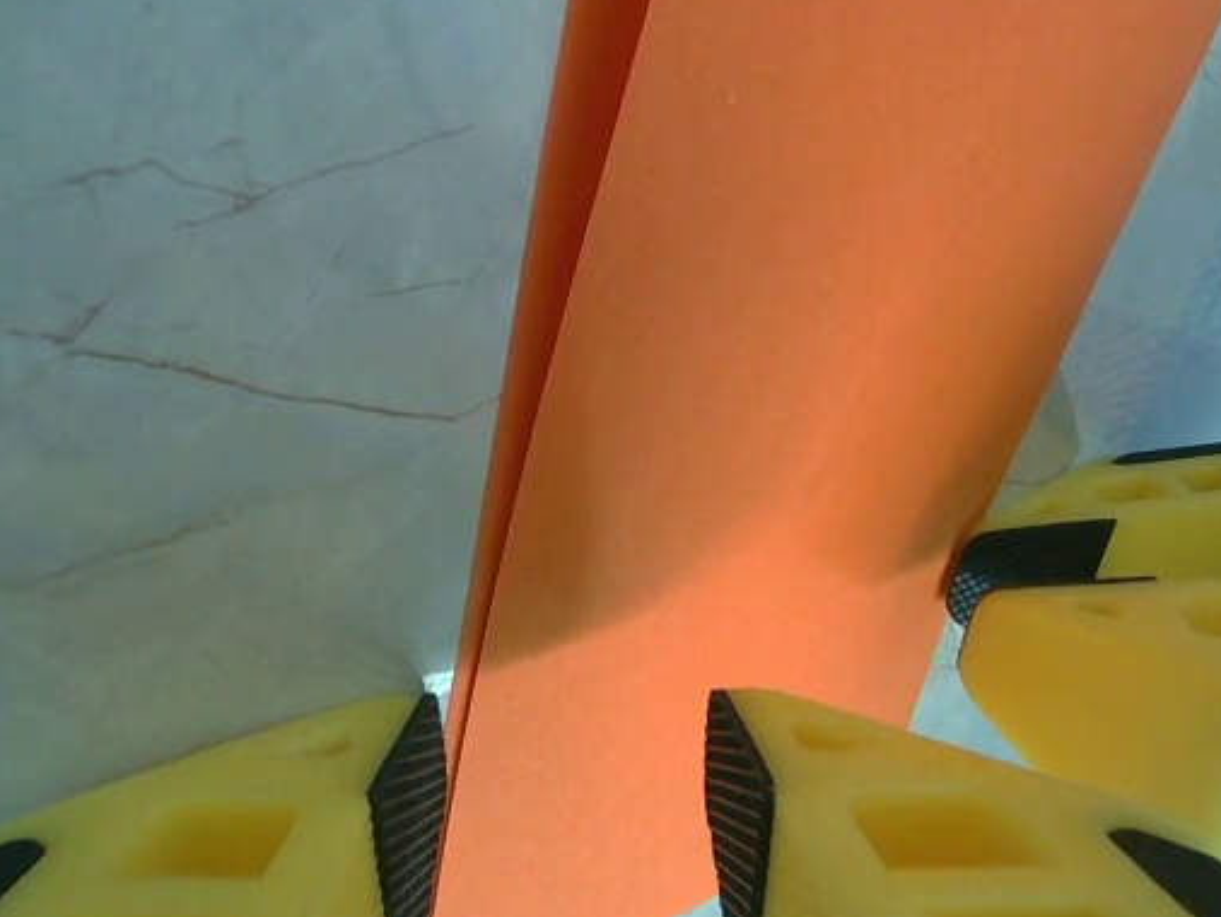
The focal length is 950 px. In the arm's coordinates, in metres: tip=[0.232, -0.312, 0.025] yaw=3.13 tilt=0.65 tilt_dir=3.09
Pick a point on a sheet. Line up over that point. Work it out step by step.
Sheet: at (867, 278)
Where the gripper would land: (523, 687)
Offset right in the image ~ 0.046 m
Offset up in the image ~ 0.036 m
Image right, in the arm's axes = (cos(yaw), sin(yaw)) = (cos(3.13), sin(3.13)) = (-1.000, 0.012)
Image up, in the arm's axes = (-sin(yaw), cos(yaw)) = (-0.012, -1.000)
Move = offset right * image right + offset up * image up = 0.046 * (-1.000, 0.012) + 0.036 * (-0.012, -1.000) = (-0.046, -0.035) m
New position = tip + move = (0.232, -0.312) + (-0.046, -0.035) = (0.186, -0.347) m
Distance to move = sqrt((-0.046)**2 + (-0.035)**2) = 0.058 m
Lined up to begin with (within 0.02 m)? 0.058 >= 0.02, so no
